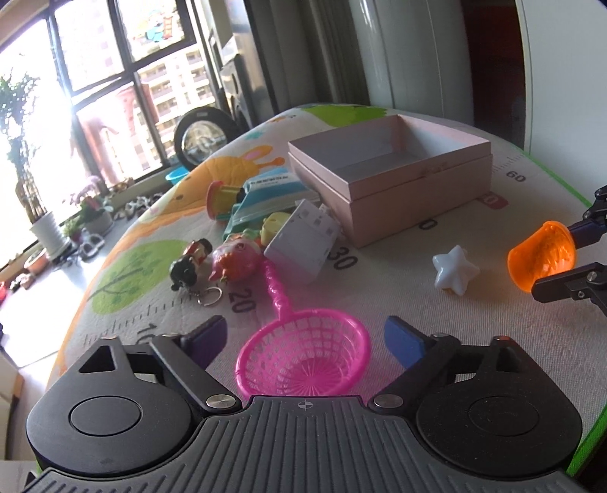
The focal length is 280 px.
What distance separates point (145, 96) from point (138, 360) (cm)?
269.3 cm.

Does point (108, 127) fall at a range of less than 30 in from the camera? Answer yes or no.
No.

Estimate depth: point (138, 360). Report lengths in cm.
8.0 cm.

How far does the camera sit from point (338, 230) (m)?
0.281 m.

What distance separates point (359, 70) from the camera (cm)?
74.5 cm.

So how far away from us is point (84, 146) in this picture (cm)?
188.7 cm.

